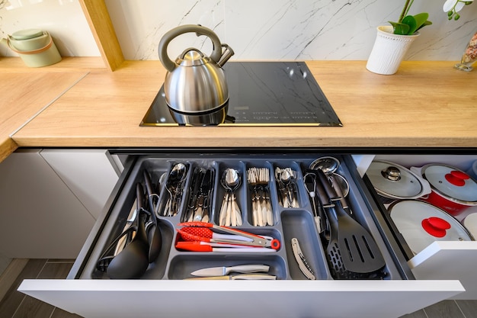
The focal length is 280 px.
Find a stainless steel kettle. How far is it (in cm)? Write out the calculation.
Location: (195, 73)
Opposite edges: (190, 24), (200, 113)
Apparent size = sqrt((200 - 190)^2 + (113 - 24)^2) = 90 px
Actual size: about 26.2 cm
Depth = focal length * actual size / apparent size = 280 * 26.2 / 90 = 81.5 cm
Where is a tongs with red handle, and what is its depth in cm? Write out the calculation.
Location: (217, 238)
Opposite edges: (177, 229), (279, 244)
Apparent size = sqrt((279 - 177)^2 + (244 - 229)^2) = 103 px
Actual size: about 27.1 cm
Depth = focal length * actual size / apparent size = 280 * 27.1 / 103 = 73.7 cm
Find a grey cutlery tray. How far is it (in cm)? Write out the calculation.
Location: (201, 260)
Opposite edges: (98, 221), (372, 219)
Apparent size = sqrt((372 - 98)^2 + (221 - 219)^2) = 274 px
Actual size: about 76.5 cm
Depth = focal length * actual size / apparent size = 280 * 76.5 / 274 = 78.2 cm
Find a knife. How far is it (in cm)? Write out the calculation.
Location: (236, 277)
Opposite edges: (185, 278), (276, 277)
Apparent size = sqrt((276 - 185)^2 + (278 - 277)^2) = 91 px
Actual size: about 22.8 cm
Depth = focal length * actual size / apparent size = 280 * 22.8 / 91 = 70.2 cm
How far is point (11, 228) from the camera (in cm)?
109.8
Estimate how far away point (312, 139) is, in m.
0.796
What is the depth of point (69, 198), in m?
0.984
